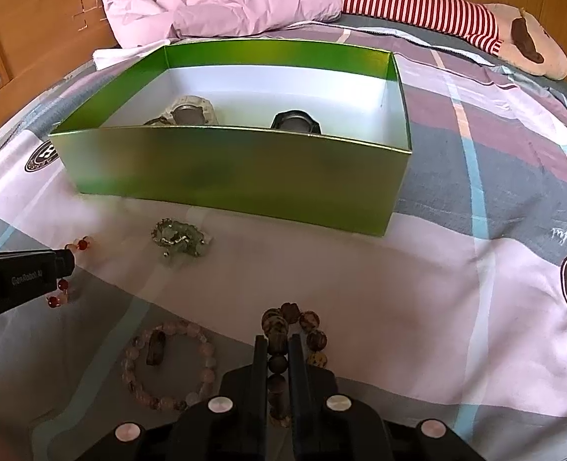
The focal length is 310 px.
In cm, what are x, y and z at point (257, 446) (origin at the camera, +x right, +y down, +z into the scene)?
(-0.6, 4.8, 5.6)

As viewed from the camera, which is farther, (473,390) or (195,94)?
(195,94)

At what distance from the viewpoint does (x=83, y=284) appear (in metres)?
0.184

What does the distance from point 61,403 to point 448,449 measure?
19.9cm

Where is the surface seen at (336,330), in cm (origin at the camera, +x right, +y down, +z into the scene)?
(3.0, 5.5, 16.2)

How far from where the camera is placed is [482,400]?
4.97 inches

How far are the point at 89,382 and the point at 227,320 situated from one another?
96 millimetres

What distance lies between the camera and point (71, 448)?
11.1 cm

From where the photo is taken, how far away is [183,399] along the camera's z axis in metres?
0.137

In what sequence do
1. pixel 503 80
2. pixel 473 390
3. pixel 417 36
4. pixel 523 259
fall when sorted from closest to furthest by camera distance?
1. pixel 473 390
2. pixel 523 259
3. pixel 503 80
4. pixel 417 36

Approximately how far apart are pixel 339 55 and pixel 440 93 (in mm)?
186

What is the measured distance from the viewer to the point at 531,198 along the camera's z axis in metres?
0.234

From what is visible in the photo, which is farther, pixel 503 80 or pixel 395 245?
pixel 503 80

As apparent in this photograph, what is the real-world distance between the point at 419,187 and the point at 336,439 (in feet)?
0.725

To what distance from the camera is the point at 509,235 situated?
199 mm

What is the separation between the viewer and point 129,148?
0.191 m

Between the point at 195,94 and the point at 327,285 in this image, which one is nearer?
the point at 327,285

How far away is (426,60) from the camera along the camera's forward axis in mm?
488

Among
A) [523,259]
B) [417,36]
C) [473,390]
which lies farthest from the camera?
[417,36]

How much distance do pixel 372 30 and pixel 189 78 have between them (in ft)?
1.551

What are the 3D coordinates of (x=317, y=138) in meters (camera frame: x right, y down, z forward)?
(0.018, -0.049, 0.158)

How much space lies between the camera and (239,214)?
21.8cm

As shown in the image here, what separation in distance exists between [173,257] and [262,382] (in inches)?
5.39
